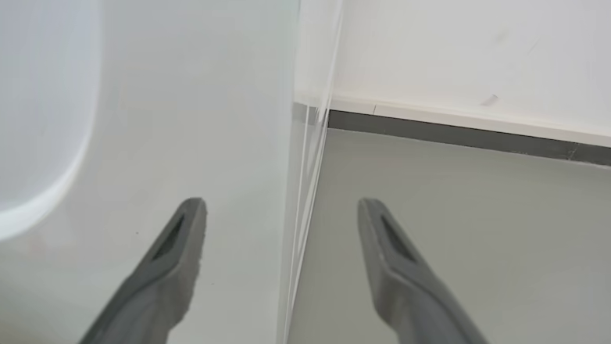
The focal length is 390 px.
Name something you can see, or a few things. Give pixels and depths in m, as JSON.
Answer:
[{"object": "dark skirting", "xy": [496, 137], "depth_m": 0.802}]

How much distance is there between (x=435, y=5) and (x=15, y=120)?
664 mm

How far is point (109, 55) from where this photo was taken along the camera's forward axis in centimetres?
14.2

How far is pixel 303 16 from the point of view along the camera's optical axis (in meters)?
0.134

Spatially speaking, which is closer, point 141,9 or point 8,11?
point 141,9

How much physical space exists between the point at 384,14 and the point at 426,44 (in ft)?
0.312

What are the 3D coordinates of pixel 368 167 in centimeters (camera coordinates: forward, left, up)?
(76.3, -12.0, 0.8)

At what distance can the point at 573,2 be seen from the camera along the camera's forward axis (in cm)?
64.1

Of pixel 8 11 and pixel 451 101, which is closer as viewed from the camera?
pixel 8 11

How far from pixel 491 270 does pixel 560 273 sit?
0.346ft

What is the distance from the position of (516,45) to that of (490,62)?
47 millimetres

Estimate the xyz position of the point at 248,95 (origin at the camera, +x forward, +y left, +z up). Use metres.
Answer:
(0.145, 0.022, 0.029)

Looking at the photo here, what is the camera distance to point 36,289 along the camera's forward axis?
0.923 feet

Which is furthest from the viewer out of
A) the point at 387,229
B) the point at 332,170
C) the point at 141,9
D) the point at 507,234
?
the point at 332,170

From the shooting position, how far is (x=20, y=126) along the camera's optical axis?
0.664ft

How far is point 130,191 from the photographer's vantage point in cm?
18.9

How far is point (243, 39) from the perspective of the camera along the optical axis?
0.132 metres

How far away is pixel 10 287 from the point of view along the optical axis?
288 mm
